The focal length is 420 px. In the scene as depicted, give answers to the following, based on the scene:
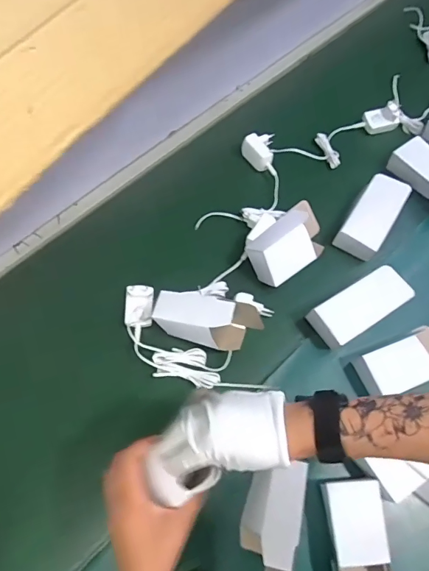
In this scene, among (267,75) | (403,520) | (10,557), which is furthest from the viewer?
(267,75)

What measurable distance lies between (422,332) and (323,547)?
31.9 centimetres

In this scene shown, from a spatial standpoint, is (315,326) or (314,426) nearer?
(314,426)

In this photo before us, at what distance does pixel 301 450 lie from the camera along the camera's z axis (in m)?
0.354

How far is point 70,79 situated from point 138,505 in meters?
0.364

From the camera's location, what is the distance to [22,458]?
27.17 inches

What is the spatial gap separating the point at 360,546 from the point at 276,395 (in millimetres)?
258

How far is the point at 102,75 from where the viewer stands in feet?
0.733

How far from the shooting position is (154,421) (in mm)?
582

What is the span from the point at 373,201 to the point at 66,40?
1.920 feet

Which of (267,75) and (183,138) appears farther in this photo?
(267,75)

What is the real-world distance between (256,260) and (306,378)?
19.2 cm

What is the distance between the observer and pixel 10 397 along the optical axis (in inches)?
28.34

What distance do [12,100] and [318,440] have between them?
32.7cm

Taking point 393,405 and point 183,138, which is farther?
point 183,138

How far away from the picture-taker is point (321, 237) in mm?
706

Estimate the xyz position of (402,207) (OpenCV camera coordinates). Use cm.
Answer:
(30.2, -12.6, 67.1)

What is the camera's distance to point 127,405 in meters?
0.585

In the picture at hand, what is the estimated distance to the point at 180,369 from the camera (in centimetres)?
59.4

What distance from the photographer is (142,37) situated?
23.7cm

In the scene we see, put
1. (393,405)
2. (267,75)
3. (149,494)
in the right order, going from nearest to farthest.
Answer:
(393,405) → (149,494) → (267,75)

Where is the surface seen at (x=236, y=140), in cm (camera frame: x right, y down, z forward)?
(4.1, -27.3, 78.5)

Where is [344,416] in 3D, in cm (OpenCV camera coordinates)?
(11.0, 11.1, 35.1)
